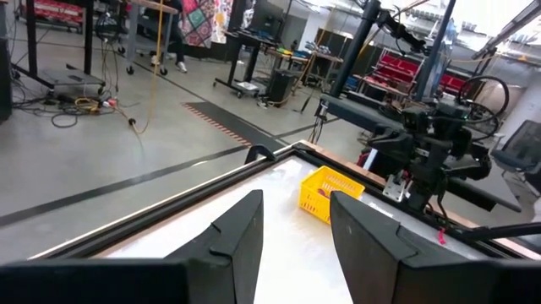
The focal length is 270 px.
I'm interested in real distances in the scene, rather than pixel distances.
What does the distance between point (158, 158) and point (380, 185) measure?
184.6 cm

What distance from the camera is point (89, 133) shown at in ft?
7.22

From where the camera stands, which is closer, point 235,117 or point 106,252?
point 106,252

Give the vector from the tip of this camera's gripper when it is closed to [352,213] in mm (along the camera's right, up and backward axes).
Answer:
(14, 1, 26)

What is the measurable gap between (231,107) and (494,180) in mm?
3314

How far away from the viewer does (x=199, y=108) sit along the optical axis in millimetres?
3502

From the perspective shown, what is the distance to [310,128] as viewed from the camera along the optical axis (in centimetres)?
417.8

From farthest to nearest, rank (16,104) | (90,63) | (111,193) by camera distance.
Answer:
(90,63) > (16,104) > (111,193)

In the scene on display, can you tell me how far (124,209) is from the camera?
1574 millimetres

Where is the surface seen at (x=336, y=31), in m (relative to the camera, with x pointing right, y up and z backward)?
(1.188, 2.328, -5.139)

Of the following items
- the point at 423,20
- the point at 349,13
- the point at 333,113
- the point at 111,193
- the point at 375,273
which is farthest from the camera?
the point at 349,13

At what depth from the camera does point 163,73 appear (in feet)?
14.58

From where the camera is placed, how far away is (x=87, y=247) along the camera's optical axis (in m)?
0.34

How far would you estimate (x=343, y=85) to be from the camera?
1.18 meters

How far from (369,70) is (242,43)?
2.74m

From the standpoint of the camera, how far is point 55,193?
151.6cm

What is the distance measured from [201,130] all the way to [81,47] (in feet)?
8.46

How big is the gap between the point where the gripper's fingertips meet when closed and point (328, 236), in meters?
0.45

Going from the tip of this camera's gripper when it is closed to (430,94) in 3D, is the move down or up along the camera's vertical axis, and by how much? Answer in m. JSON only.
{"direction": "up", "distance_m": 0.268}

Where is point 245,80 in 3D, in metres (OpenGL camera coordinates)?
(-0.500, 1.354, -4.981)

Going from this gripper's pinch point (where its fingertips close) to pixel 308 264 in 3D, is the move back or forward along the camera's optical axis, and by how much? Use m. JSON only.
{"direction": "forward", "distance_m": 0.331}

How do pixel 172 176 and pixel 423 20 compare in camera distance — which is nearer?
pixel 172 176

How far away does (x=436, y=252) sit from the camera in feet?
0.20

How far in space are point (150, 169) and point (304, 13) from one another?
4.34m

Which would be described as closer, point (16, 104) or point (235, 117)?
point (16, 104)

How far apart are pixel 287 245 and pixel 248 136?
2.72 m

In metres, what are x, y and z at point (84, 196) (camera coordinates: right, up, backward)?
(-1.089, -0.240, -1.571)
